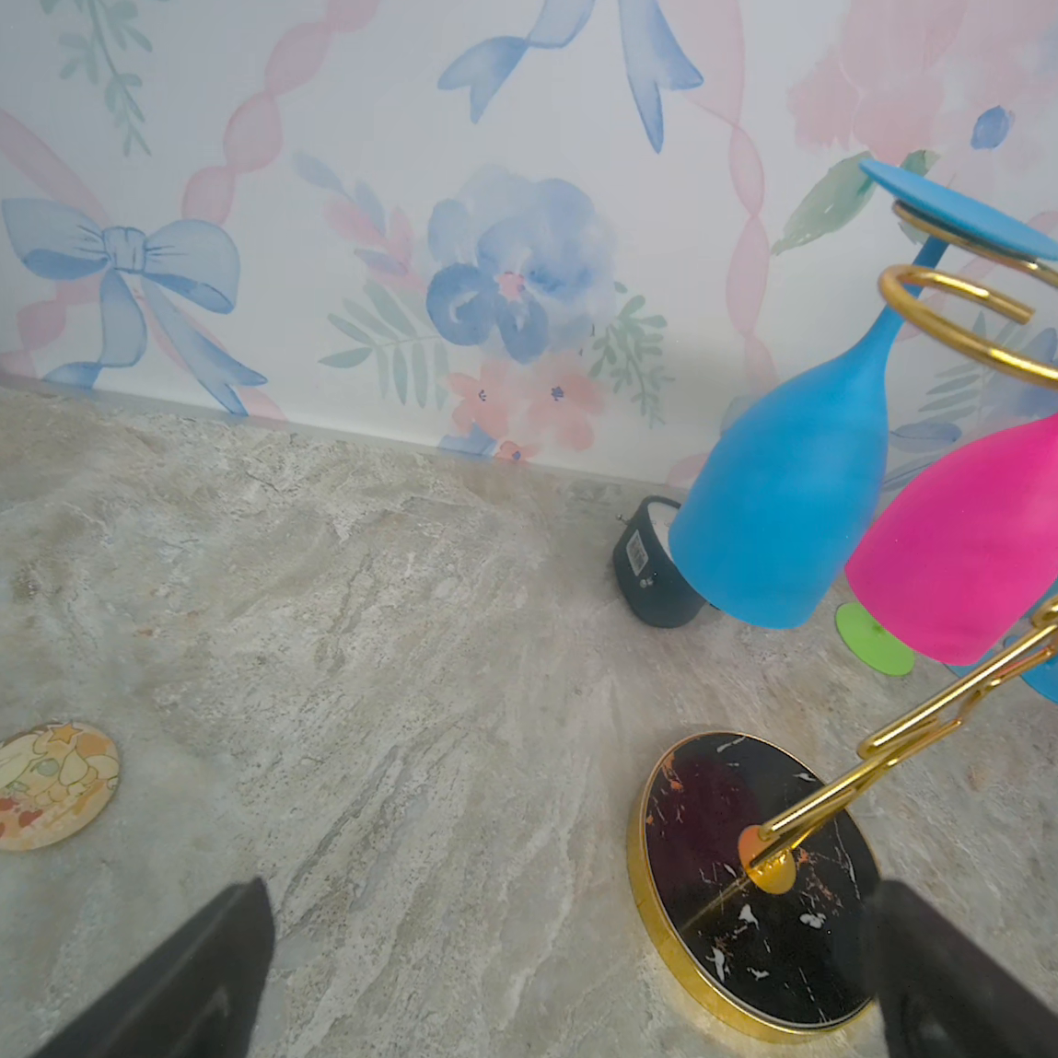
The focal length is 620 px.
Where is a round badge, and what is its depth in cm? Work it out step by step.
Location: (37, 793)
Edge pixels: (15, 736), (65, 837)
Size in pixels = √((65 − 15)² + (837 − 736)²) = 113 px
Physical size ≈ 5.4 cm
Distance from the camera = focal length × physical size / size in pixels = 620 × 5.4 / 113 = 29.6 cm
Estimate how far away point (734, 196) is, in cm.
47.5
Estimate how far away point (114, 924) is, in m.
0.265
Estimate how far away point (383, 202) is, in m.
0.440
